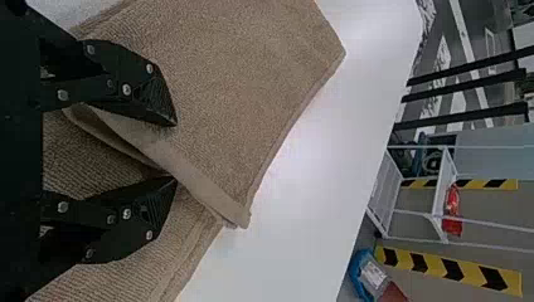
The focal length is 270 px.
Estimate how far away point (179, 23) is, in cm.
21.7
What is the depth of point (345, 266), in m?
0.352
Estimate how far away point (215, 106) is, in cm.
23.2
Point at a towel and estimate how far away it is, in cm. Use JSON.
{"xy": [247, 54], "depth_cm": 25.9}
